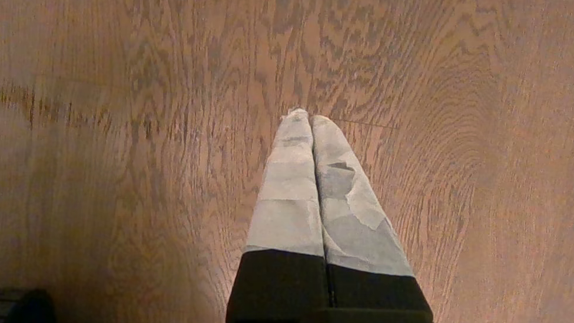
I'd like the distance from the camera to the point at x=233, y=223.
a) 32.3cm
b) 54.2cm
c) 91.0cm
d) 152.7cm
b
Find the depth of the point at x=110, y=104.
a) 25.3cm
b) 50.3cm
b
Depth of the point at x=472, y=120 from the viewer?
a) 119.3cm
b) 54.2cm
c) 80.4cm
b
